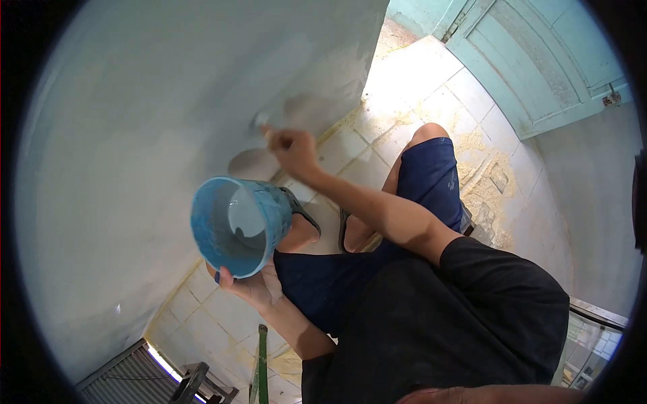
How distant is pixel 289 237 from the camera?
688mm

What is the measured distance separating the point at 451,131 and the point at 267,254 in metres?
1.036

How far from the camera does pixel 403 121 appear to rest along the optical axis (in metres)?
0.886

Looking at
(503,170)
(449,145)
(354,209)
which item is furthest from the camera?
(503,170)

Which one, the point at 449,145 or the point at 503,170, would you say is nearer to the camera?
the point at 449,145

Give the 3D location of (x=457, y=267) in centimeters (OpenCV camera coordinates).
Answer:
(18.3, 9.5, 25.2)

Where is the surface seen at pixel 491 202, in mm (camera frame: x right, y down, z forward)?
(862, 0, 880)

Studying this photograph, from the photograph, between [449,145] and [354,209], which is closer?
[354,209]

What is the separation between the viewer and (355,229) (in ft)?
2.360

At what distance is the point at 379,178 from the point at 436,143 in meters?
0.414

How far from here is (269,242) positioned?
257mm

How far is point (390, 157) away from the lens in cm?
88.4

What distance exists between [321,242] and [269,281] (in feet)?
1.806

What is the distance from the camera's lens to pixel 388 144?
2.906 feet

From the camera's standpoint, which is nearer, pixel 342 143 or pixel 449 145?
pixel 449 145

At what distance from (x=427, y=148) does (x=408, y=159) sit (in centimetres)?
6.2

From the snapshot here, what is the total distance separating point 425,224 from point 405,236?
0.149 feet

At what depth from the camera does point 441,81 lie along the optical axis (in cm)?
88.6

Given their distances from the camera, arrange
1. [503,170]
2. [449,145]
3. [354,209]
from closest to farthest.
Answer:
[354,209]
[449,145]
[503,170]

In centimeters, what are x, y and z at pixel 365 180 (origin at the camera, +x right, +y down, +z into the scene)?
(14.4, -9.4, 88.1)

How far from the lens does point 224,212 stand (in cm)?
35.8

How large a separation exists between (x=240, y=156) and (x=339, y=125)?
0.536 metres

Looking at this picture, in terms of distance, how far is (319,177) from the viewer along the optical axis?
37.6cm
